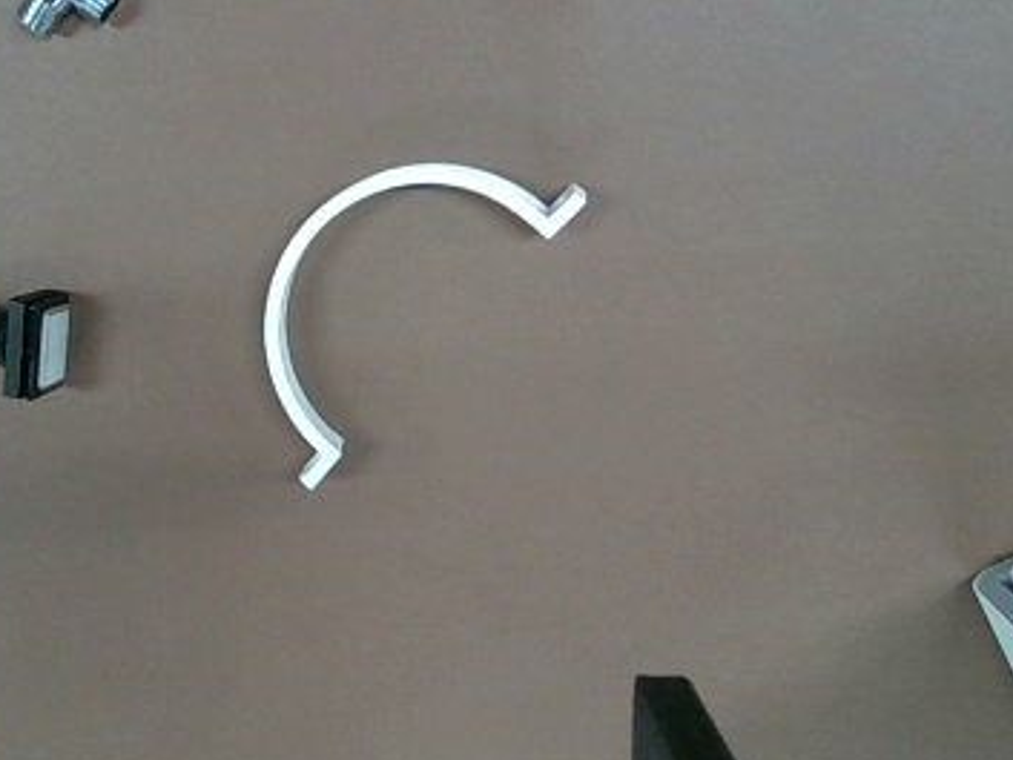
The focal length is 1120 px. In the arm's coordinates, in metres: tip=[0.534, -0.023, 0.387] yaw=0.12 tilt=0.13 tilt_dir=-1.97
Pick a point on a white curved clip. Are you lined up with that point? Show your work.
White curved clip: pixel (549, 216)
Going straight down, the gripper lands at: (412, 253)
Offset right in the picture ~ 0.065 m
Offset up in the picture ~ 0.019 m
Picture right, in the arm's axes = (cos(yaw), sin(yaw)) = (cos(0.12), sin(0.12)) = (0.993, 0.120)
Picture up, in the arm's axes = (-sin(yaw), cos(yaw)) = (-0.120, 0.993)
Move = offset right * picture right + offset up * picture up = 0.065 * (0.993, 0.120) + 0.019 * (-0.120, 0.993) = (0.062, 0.027) m
Goal = tip + move = (0.534, -0.023) + (0.062, 0.027) = (0.596, 0.004) m
Length of the move = sqrt(0.062**2 + 0.027**2) = 0.068 m
Lined up (within 0.02 m)? 0.068 >= 0.02, so no
